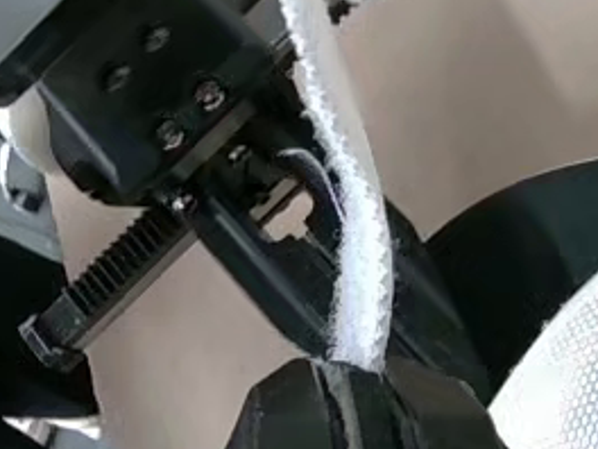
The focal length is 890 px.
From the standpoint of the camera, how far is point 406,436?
0.071 m

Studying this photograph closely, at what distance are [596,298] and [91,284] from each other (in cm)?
10.7

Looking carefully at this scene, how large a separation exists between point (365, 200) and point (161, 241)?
0.315ft

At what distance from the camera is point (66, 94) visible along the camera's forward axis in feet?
0.515

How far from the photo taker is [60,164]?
18.3cm

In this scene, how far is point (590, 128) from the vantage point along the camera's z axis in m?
0.203

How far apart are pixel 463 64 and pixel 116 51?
10.7cm

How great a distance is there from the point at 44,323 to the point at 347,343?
0.114m

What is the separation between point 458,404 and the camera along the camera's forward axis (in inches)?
2.98

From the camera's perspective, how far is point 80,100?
156mm

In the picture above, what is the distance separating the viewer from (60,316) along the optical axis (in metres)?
0.188

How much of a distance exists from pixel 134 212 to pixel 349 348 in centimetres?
21.9

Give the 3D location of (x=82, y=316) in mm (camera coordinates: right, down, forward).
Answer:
(-46, 20, 188)

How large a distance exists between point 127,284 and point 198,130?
1.97 inches

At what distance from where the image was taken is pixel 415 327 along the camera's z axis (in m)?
0.152

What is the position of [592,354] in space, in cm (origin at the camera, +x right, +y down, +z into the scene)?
(4.1, 1.8, 12.4)

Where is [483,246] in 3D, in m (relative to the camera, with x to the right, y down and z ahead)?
(0.036, 0.004, 0.174)

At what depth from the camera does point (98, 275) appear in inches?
7.47
